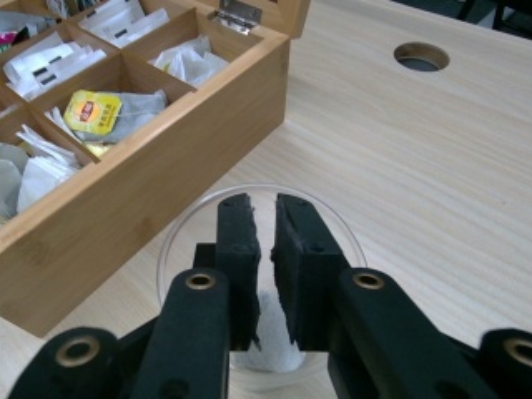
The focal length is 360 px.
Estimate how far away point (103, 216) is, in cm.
19.1
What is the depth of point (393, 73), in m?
0.329
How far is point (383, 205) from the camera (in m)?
0.243
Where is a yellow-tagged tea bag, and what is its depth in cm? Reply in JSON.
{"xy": [97, 113], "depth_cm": 22.2}
